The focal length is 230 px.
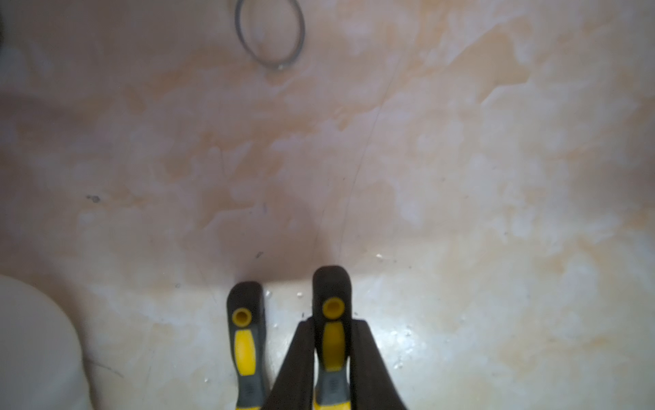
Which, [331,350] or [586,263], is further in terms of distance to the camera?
[586,263]

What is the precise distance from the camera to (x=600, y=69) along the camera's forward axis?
4.74 inches

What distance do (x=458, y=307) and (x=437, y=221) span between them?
0.048m

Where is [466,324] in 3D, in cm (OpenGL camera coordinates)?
(7.7, -6.4, -13.0)

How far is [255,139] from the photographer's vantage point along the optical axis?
109 millimetres

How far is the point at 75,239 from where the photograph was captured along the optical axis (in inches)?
4.18

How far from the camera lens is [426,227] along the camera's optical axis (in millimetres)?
121

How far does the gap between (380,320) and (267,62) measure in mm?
134

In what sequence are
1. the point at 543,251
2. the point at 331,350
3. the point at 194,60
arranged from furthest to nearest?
the point at 543,251
the point at 194,60
the point at 331,350

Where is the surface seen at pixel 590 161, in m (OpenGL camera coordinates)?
(0.143, 0.021, -0.126)

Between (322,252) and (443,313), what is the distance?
0.248 ft

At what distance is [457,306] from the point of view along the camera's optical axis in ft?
0.420

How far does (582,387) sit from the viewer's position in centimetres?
14.2

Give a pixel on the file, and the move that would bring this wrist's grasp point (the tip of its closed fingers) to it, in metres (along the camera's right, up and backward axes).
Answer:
[332,344], offset (0.001, 0.005, 0.017)

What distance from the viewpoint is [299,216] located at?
11.4 cm

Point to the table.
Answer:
(460, 170)

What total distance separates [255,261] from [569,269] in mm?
177

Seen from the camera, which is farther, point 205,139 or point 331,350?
point 205,139

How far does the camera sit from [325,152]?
0.112 m

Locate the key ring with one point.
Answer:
(275,64)
